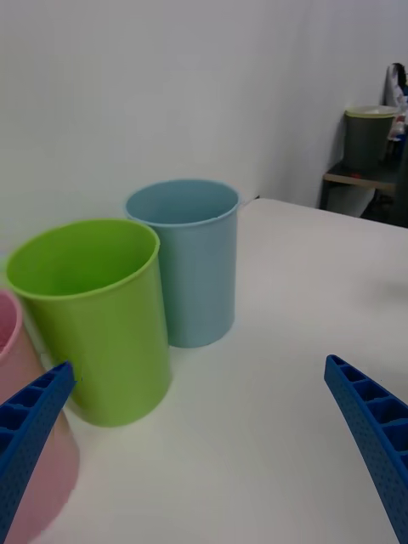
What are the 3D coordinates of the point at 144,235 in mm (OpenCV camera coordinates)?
(-72, -46, 408)

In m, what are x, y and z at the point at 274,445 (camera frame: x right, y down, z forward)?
(0.087, 0.208, 0.400)

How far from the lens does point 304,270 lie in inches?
27.18

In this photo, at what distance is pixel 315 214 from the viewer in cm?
89.8

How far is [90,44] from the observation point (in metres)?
0.461

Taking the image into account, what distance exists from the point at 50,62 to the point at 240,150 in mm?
528

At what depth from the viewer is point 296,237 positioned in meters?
0.804

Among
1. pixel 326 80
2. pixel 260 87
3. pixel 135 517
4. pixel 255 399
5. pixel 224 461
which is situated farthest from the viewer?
pixel 326 80

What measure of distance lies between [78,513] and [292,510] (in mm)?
226

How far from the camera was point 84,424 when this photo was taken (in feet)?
1.432

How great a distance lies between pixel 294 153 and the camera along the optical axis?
3.742 feet

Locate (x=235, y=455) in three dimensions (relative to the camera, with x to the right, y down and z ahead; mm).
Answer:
(39, 215, 394)

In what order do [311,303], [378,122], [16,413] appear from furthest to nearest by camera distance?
[378,122], [311,303], [16,413]

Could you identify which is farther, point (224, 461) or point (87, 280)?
point (87, 280)

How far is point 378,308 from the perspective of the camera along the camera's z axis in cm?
58.7

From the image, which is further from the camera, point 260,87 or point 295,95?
point 295,95

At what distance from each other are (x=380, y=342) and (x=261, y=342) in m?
0.186

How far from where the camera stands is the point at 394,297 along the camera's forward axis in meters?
0.608

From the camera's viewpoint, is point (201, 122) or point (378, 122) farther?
point (378, 122)

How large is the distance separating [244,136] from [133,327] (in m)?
0.670

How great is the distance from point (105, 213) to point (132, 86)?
0.692ft

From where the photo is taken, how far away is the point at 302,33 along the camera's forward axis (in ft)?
3.042

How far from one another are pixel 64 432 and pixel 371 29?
5.891 feet
